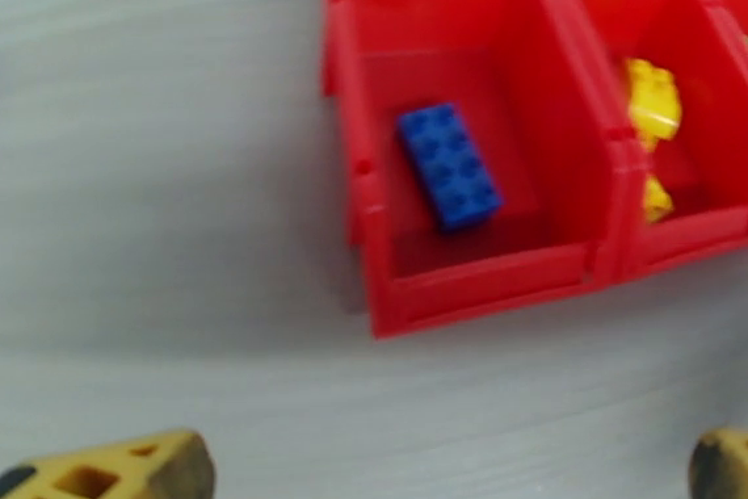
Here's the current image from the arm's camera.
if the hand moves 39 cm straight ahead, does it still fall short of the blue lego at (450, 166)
No.

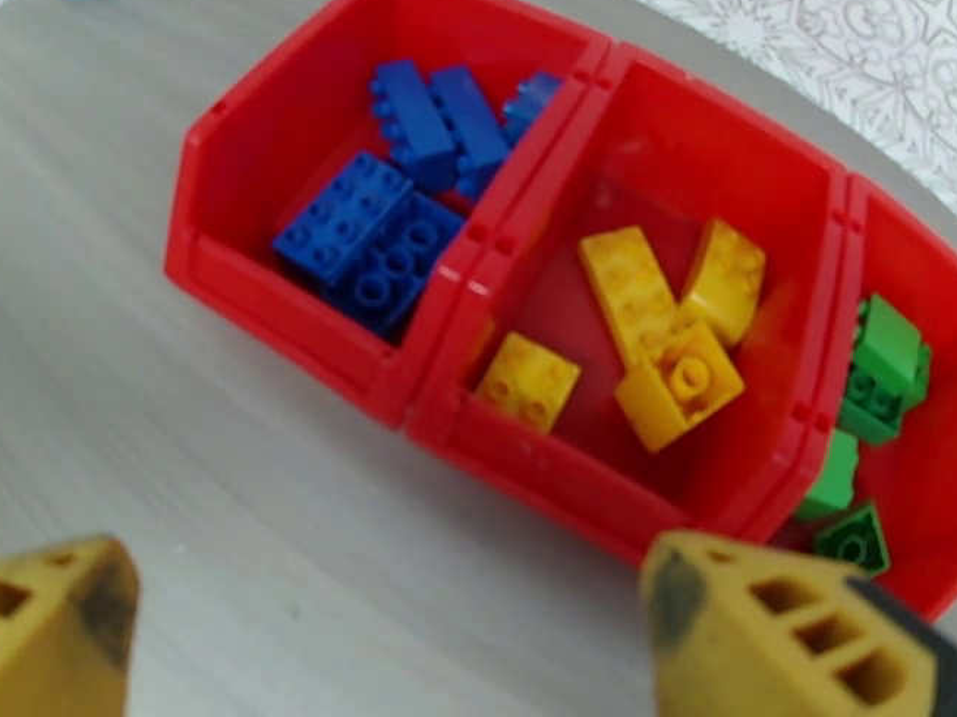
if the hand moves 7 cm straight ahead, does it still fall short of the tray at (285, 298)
Yes.

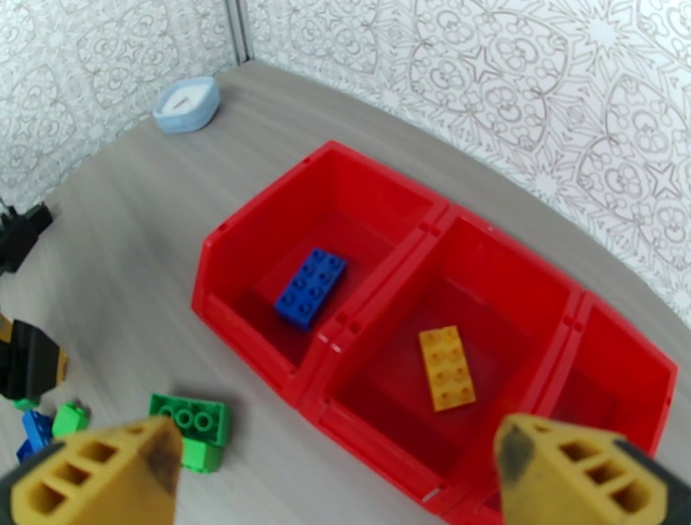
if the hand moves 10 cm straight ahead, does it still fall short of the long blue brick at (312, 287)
Yes.

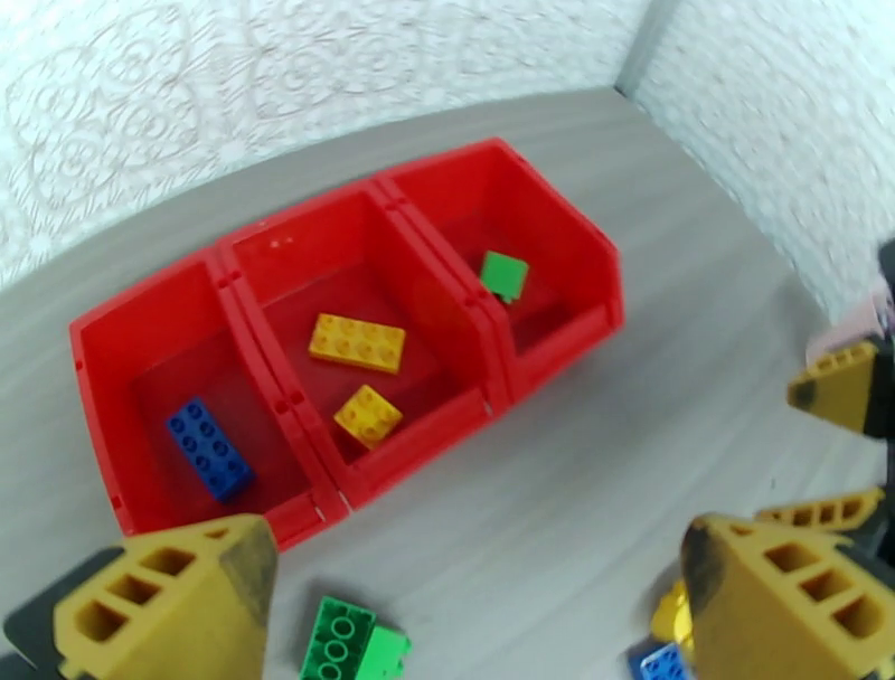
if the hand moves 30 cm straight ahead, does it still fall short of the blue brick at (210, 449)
No.

